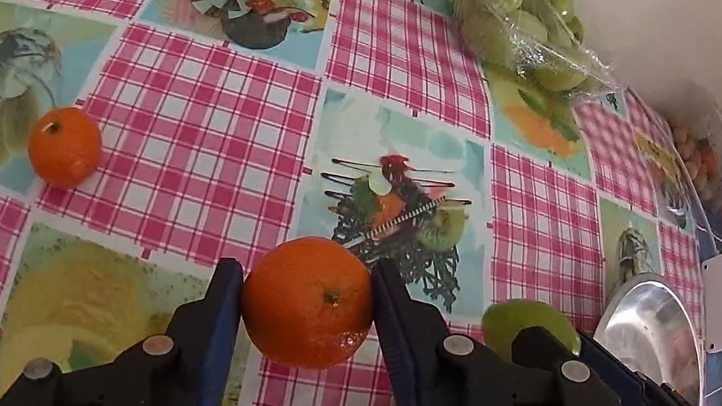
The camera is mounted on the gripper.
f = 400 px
Q: Tell me the width of the small orange at x=306, y=295 in the real world. In centimetres, please.
A: 3.6 centimetres.
Q: What is the Euclidean distance between the green fruit at x=503, y=318 and the small orange at x=306, y=295? In centimetres, please.
A: 11.0 centimetres.
Q: Tell me the distance between the camera and the small orange at x=306, y=295. In centimetres, please.
A: 10.1 centimetres.
Q: Which of these is closer to the viewer: the steel bowl or the green fruit at x=503, y=318?
A: The green fruit.
